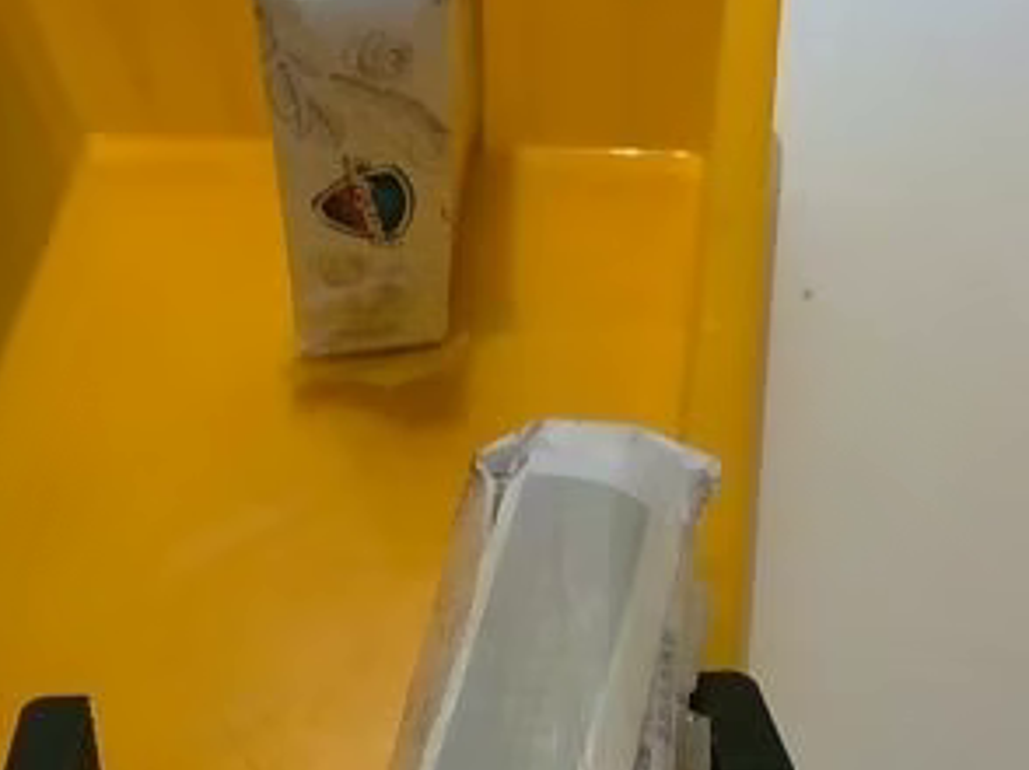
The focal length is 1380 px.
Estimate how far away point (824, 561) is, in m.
0.273
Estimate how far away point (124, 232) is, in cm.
34.1
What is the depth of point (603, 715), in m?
0.143
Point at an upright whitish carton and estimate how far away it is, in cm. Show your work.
Position in the image: (358, 75)
Edges: (261, 48), (470, 37)
Size in the image = √((470 - 261)² + (48 - 37)²) = 209 px
True size ≈ 3.8 cm
Distance = focal length × true size / size in the image = 1380 × 3.8 / 209 = 25.1 cm
